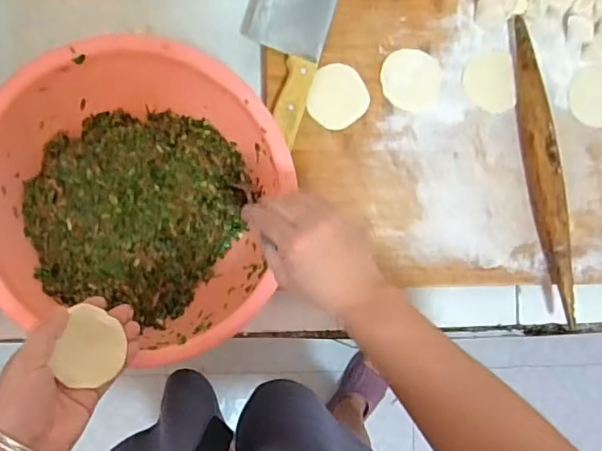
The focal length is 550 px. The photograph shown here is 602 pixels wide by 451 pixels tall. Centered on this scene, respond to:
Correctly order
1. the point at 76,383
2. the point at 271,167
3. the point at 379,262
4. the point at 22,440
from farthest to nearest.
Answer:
the point at 379,262
the point at 271,167
the point at 76,383
the point at 22,440

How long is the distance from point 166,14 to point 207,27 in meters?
0.046

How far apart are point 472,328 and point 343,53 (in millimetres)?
347

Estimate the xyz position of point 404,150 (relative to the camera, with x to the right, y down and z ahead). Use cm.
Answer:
(11.1, -7.7, 62.8)

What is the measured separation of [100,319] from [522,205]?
1.559 feet

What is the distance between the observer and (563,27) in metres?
0.676

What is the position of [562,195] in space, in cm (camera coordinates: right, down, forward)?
(27.8, -2.7, 62.0)

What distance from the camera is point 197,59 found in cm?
52.9

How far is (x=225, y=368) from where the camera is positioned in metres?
1.324

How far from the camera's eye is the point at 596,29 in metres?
0.678

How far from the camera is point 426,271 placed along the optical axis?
2.015 feet

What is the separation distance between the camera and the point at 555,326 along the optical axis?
669mm

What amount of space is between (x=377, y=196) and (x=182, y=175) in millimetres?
211

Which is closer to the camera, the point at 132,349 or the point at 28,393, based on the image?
the point at 28,393

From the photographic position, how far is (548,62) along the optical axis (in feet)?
2.190

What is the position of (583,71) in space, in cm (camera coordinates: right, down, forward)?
(31.5, -16.6, 67.4)

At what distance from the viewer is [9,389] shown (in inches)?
14.10

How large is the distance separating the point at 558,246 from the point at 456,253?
0.358ft

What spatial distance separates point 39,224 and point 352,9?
1.310 feet

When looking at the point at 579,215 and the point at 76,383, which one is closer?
the point at 76,383

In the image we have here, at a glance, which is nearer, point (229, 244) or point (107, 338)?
point (107, 338)

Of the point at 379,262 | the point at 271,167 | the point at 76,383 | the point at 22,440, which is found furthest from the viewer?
the point at 379,262

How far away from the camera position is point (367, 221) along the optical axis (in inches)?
24.08
